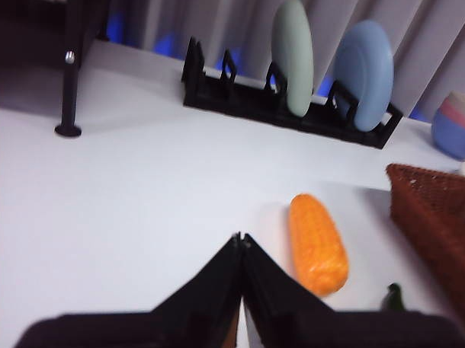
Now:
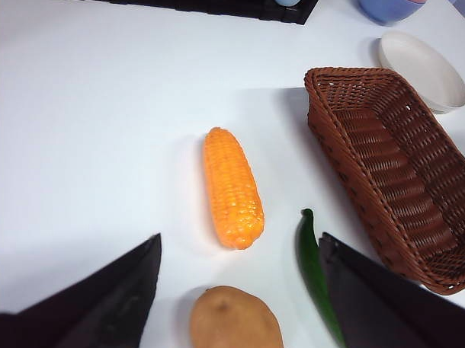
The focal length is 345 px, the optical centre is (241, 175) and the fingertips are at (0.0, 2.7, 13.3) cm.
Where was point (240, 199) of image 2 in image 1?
[325, 241]
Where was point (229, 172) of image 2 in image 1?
[314, 220]
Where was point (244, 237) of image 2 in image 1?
[328, 274]
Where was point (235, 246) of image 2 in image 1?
[318, 289]
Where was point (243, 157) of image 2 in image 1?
[328, 213]
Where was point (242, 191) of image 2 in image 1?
[327, 234]
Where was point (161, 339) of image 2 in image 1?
out of view
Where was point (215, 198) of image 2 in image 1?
[299, 241]
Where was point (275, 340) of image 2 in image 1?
out of view
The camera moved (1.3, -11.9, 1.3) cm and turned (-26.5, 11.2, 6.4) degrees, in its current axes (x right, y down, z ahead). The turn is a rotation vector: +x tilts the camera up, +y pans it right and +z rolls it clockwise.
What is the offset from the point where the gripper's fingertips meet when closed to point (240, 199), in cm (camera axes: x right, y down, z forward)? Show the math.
Same point in image 1: (325, 241)
Lens distortion: small
Without the rotation = (325, 241) rotated by (26.5, -11.2, -6.4) degrees = (254, 72)
Parallax in y = 72 - 199 = -127 px
Pixels from centre = 72 - 175 = -103 px
Depth = (focal length × move down - pixels from centre × move ahead) / parallax = (345 × (-11.9) - (-103) × 1.3) / (-127) = (-4105.5 - (-133.9)) / (-127) = -3971.6 / (-127) = 31.3 cm
Right of the camera = (x - centre x) × depth / focal length = (240 - 241) × 31.3 / 345 = -0.1 cm
Down from the camera = (y - centre y) × depth / focal length = (199 - 175) × 31.3 / 345 = 2.2 cm
From the fingertips = (right, down, depth) - fingertips = (-0.1, 2.2, 31.3) - (0.0, 2.7, 13.3) = (-0.1, -0.5, 18.0) cm
Is that point where the fingertips would close? no
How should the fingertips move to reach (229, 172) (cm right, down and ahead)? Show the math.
Same point in image 1: (314, 220)
Lens distortion: small
Without the rotation = (314, 220) rotated by (26.5, -11.2, -6.4) degrees = (242, 51)
Parallax in y = 51 - 172 = -121 px
Pixels from centre = 51 - 175 = -124 px
Depth = (focal length × move down - pixels from centre × move ahead) / parallax = (345 × (-11.9) - (-124) × 1.3) / (-121) = (-4105.5 - (-161.2)) / (-121) = -3944.3 / (-121) = 32.6 cm
Right of the camera = (x - centre x) × depth / focal length = (229 - 241) × 32.6 / 345 = -1.1 cm
Down from the camera = (y - centre y) × depth / focal length = (172 - 175) × 32.6 / 345 = -0.3 cm
From the fingertips = (right, down, depth) - fingertips = (-1.1, -0.3, 32.6) - (0.0, 2.7, 13.3) = (-1.1, -3.0, 19.3) cm
Is that point where the fingertips would close? no
